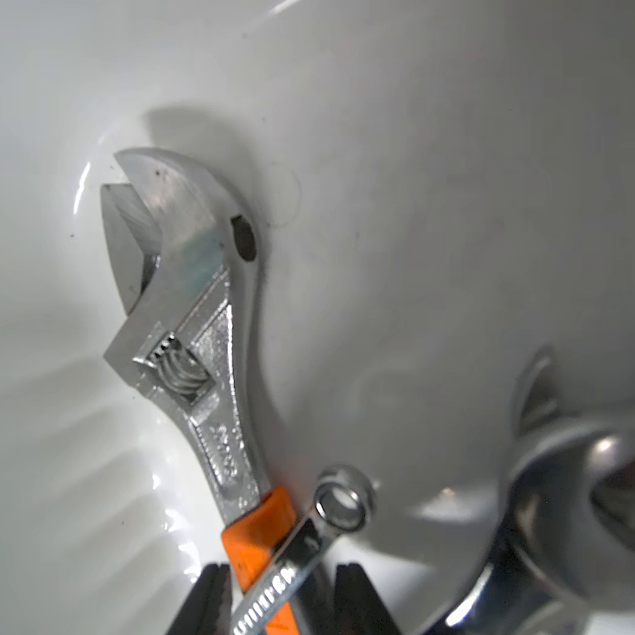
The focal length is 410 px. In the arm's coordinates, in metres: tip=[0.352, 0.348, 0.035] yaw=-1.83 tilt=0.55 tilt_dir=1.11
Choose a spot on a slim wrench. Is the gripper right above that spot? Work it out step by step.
Slim wrench: at (299, 554)
Where the gripper would land: (271, 573)
Error right in the image ≈ 0.005 m
Error up in the image ≈ 0.004 m
Image right, in the arm's axes = (cos(yaw), sin(yaw)) = (cos(-1.83), sin(-1.83)) = (-0.256, -0.967)
Image up, in the arm's axes = (-sin(yaw), cos(yaw)) = (0.967, -0.256)
Move = error right * image right + error up * image up = 0.005 * (-0.256, -0.967) + 0.004 * (0.967, -0.256) = (0.003, -0.006) m
New position = tip + move = (0.352, 0.348) + (0.003, -0.006) = (0.355, 0.342) m
Distance to move = sqrt(0.003^2 + (-0.006)^2) = 0.007 m
Lined up (within 0.02 m)? 0.007 < 0.02, so yes
